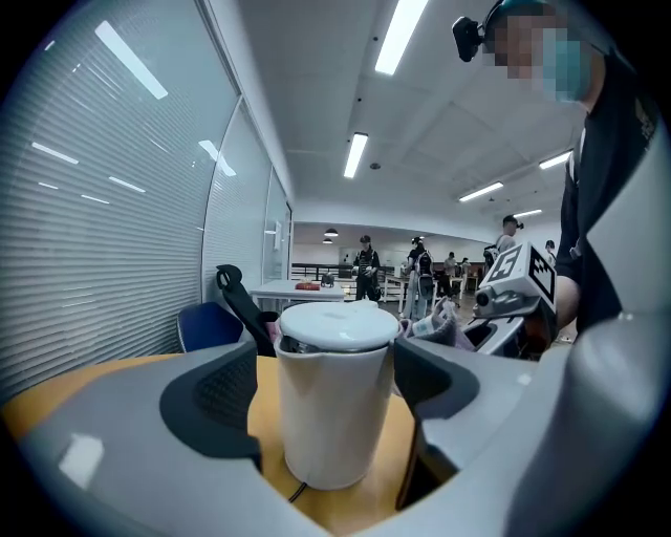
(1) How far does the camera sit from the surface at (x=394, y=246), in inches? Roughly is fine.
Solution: 203 inches
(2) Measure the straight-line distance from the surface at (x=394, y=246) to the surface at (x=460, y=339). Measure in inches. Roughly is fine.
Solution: 214 inches
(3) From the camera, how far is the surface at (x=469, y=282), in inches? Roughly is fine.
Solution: 203 inches
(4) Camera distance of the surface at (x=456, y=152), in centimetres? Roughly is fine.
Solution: 261 centimetres
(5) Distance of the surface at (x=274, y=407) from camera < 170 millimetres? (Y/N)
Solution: N
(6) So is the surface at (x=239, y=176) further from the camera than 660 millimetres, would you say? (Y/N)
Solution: Y
